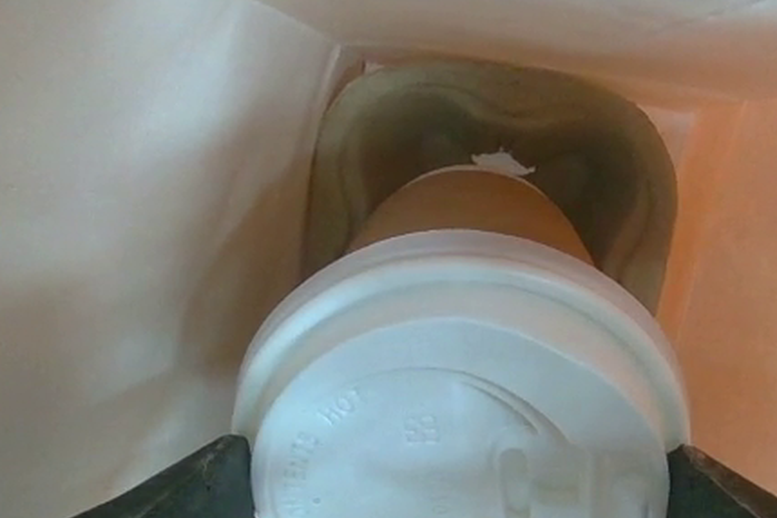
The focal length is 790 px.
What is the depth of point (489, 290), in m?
0.130
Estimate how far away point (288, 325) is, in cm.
13.3
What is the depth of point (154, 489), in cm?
11.5
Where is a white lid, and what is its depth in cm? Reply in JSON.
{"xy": [460, 406], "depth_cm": 13.1}
